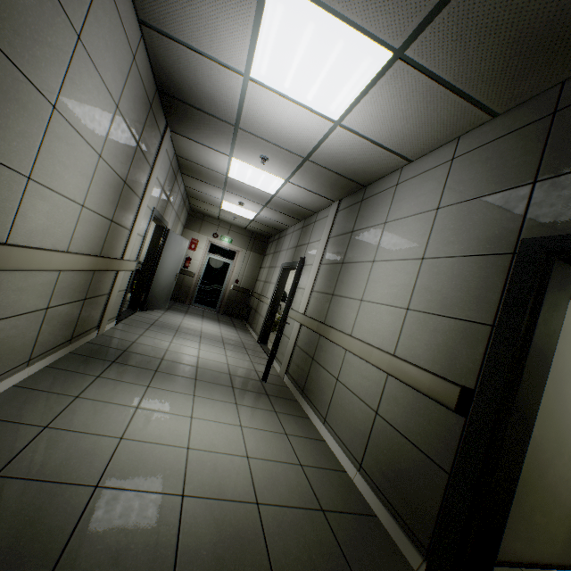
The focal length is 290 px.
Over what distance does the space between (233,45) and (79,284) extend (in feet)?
9.09

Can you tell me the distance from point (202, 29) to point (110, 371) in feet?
11.3

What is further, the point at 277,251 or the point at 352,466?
the point at 277,251

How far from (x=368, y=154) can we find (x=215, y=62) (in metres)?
1.88

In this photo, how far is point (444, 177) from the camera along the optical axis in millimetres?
2691

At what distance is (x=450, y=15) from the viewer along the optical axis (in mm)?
1705

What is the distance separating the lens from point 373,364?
2756mm

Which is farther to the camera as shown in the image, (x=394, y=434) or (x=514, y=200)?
(x=394, y=434)

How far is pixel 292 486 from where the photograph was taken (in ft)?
7.29

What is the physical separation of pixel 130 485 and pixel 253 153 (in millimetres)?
4135

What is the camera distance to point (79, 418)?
223 cm

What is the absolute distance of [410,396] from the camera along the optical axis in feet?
7.45

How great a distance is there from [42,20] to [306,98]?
2.00 m

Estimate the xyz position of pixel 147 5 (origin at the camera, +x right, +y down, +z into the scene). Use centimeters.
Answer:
(-111, -226, 230)

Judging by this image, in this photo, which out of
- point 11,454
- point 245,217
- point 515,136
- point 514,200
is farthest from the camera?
point 245,217

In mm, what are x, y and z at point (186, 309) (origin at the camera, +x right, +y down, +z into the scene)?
(-3210, 770, 9297)

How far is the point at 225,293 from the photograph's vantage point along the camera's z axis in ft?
35.3

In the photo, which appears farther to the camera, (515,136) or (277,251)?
(277,251)

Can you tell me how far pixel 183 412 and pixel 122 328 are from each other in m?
2.84

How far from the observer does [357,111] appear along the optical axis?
2.75 meters

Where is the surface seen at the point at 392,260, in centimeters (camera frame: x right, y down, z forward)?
(115, -27, 307)

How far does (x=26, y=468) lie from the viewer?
164 centimetres

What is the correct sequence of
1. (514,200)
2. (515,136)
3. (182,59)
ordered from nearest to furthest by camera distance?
(514,200) → (515,136) → (182,59)
